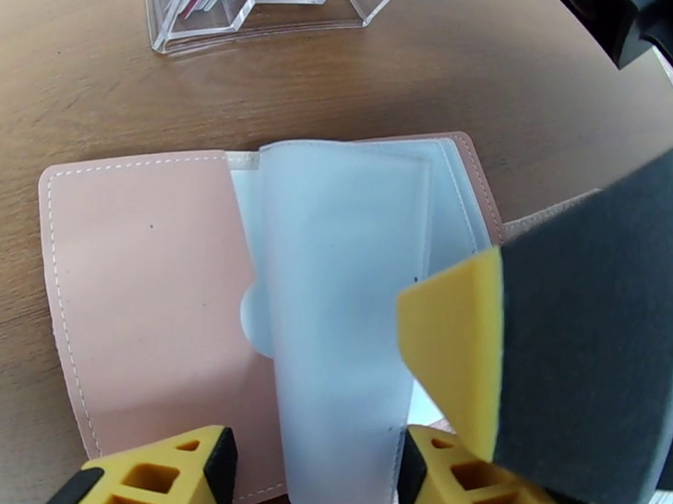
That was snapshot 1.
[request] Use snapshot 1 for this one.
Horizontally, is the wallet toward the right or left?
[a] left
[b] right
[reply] [a] left
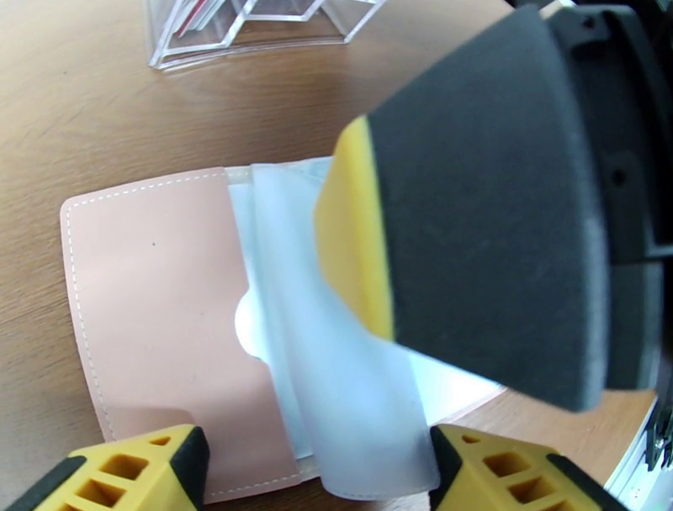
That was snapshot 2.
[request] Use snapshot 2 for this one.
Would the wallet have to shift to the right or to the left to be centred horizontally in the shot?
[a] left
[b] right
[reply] [b] right
